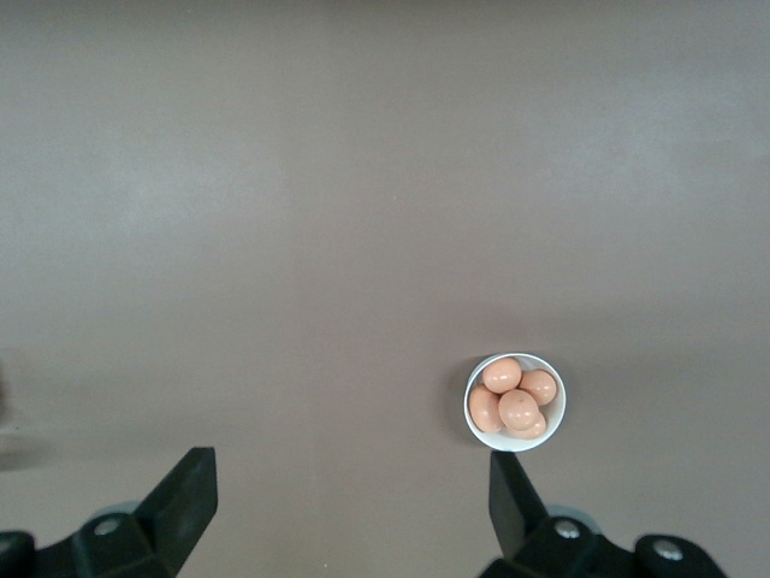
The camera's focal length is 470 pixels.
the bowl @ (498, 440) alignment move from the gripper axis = 144 millimetres to the right, then 158 millimetres down
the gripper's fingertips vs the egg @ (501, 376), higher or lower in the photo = lower
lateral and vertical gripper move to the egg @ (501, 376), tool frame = 143 millimetres to the right, then 80 millimetres down
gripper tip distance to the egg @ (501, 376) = 394 millimetres
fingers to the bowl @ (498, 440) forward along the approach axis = 363 millimetres
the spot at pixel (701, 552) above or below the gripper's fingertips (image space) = below
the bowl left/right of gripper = right
